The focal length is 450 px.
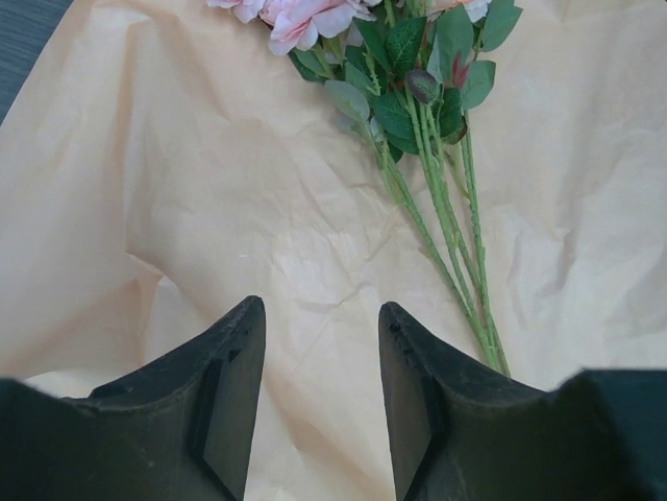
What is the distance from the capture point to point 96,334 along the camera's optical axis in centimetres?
29.2

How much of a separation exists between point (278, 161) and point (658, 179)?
0.313 metres

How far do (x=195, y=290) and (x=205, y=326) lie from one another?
0.086 feet

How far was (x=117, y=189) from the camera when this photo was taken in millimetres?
296

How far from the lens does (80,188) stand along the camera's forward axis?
11.41 inches

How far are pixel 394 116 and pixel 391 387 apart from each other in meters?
0.234

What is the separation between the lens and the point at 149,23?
30.3cm

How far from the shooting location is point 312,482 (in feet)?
1.092

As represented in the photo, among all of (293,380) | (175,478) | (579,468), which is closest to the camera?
(579,468)

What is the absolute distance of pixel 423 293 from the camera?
0.358 metres

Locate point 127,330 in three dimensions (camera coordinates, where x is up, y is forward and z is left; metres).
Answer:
(-0.053, 0.298, 0.138)

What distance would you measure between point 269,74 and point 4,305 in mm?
233

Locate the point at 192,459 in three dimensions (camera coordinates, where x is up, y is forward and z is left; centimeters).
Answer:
(-3.2, 6.8, 2.2)

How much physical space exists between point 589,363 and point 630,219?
0.126 meters

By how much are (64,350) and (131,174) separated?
12.2 centimetres

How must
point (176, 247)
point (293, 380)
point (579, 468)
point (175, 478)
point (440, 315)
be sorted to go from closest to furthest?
point (579, 468) < point (175, 478) < point (176, 247) < point (293, 380) < point (440, 315)

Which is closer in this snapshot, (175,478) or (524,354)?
(175,478)

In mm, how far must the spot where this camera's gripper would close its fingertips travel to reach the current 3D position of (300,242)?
183

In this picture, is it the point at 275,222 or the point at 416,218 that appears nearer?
the point at 275,222

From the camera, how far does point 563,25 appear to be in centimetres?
38.8

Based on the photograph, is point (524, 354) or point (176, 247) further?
point (524, 354)

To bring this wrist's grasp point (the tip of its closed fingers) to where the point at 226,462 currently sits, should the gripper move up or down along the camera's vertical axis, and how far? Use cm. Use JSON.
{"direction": "down", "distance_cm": 2.4}

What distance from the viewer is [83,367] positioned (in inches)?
11.40

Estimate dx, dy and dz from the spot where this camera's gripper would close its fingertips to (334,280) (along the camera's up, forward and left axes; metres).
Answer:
(-0.003, 0.188, -0.005)

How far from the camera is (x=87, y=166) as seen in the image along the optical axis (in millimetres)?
291

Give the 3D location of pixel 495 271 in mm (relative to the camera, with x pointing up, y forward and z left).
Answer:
(-18, 380, -136)

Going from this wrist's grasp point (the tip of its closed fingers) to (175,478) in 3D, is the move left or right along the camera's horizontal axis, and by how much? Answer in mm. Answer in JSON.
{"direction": "left", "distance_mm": 18}
